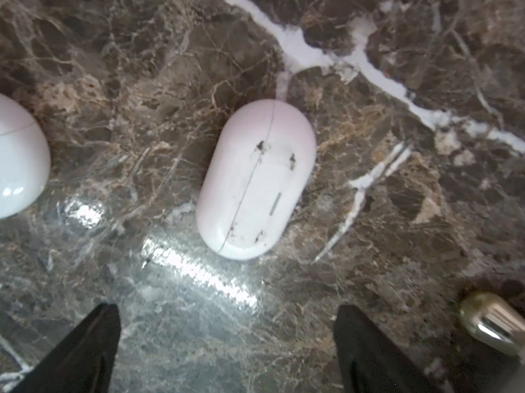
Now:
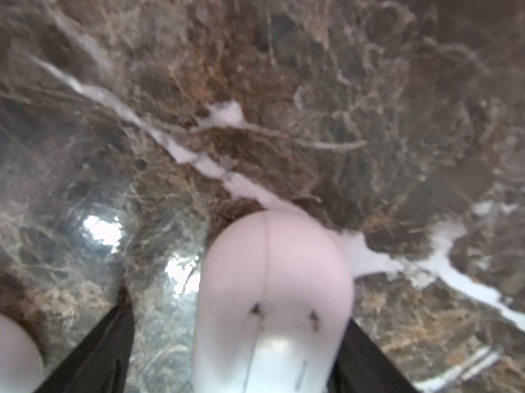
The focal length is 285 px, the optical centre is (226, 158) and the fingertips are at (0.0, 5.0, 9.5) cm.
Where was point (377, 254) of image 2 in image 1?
[312, 48]
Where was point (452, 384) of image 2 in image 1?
[378, 181]
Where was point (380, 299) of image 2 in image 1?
[318, 94]
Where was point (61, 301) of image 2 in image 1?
[66, 96]
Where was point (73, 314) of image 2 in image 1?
[75, 110]
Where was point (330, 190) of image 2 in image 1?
out of view
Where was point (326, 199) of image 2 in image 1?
out of view
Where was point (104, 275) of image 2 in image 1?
[101, 68]
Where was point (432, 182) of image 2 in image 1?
out of view
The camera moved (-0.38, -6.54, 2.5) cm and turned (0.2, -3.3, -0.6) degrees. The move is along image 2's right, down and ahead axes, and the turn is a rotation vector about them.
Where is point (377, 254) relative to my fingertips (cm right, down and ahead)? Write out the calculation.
Match in image 1: (312, 48)
Lens distortion: small
With the camera's turn undone = (312, 48) rotated by (-0.2, 3.3, 0.6) degrees = (331, 48)
Parallax in y = 48 - 254 = -206 px
Pixels from centre = 48 - 158 = -110 px
Depth = (focal length × move down - pixels from centre × move ahead) / parallax = (285 × (-6.54) - (-110) × 2.5) / (-206) = (-1863.9 - (-275)) / (-206) = -1588.9 / (-206) = 7.7 cm
Right of the camera ≈ 4.1 cm
Down from the camera ≈ 2.4 cm
Offset = (right, down, depth) - fingertips = (4.1, 2.4, 7.7) - (0.0, 5.0, 9.5) = (4.1, -2.6, -1.8) cm
Would closing now pinch that exact spot? no
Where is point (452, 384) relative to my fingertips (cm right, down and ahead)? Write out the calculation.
Match in image 1: (378, 181)
Lens distortion: small
With the camera's turn undone = (378, 181) rotated by (-0.2, 3.3, 0.6) degrees = (400, 185)
Parallax in y = 185 - 384 = -199 px
Pixels from centre = 185 - 158 = 27 px
Depth = (focal length × move down - pixels from centre × move ahead) / parallax = (285 × (-6.54) - 27 × 2.5) / (-199) = (-1863.9 - 67.5) / (-199) = -1931.4 / (-199) = 9.7 cm
Right of the camera ≈ 7.8 cm
Down from the camera ≈ 7.2 cm
Offset = (right, down, depth) - fingertips = (7.8, 7.2, 9.7) - (0.0, 5.0, 9.5) = (7.8, 2.2, 0.2) cm
Would closing now pinch that exact spot? no
